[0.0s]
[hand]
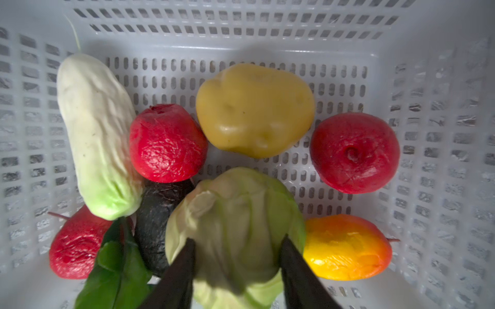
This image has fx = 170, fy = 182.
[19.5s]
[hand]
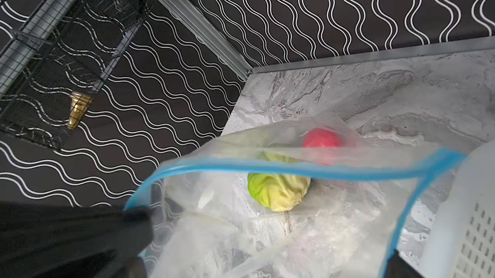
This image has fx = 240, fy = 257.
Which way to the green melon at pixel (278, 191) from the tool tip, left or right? right
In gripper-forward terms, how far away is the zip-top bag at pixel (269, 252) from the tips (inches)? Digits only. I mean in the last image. 8
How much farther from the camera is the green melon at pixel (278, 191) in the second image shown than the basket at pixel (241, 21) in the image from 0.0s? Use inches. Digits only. 8
